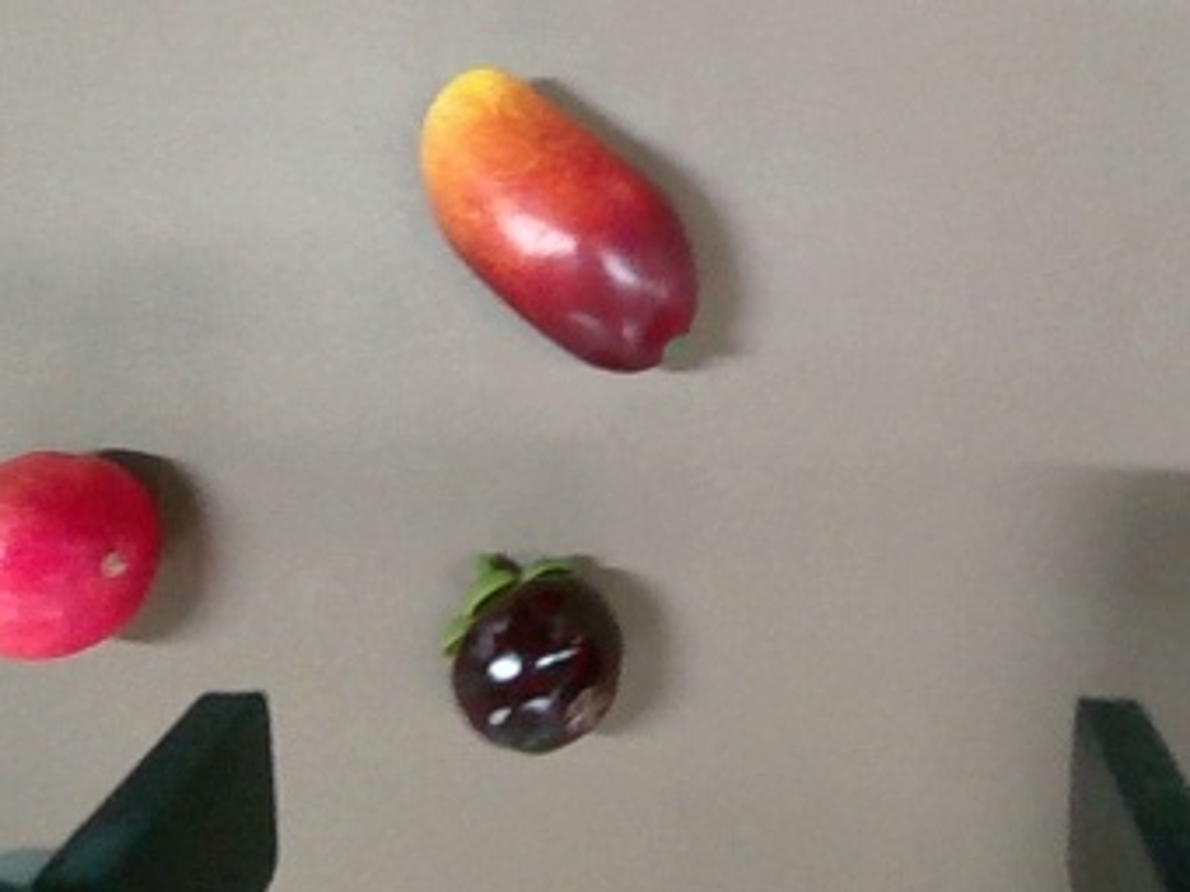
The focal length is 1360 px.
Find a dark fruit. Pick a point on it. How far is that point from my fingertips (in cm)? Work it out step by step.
Where the fingertips would meet: at (671, 768), depth: about 16.4 cm
Dark fruit: at (533, 662), depth: about 45.3 cm
Forward = object depth - fingertip depth = 45.3 - 16.4 = 28.9 cm
Right of the fingertips: about -6.4 cm
Down from the fingertips: about 7.4 cm
Total distance = sqrt(forward^2 + right^2 + down^2) = sqrt(28.9^2 + (-6.4)^2 + 7.4^2) = 30.5 cm
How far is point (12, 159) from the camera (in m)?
0.552
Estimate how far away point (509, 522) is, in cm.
50.8
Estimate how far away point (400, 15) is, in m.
0.515
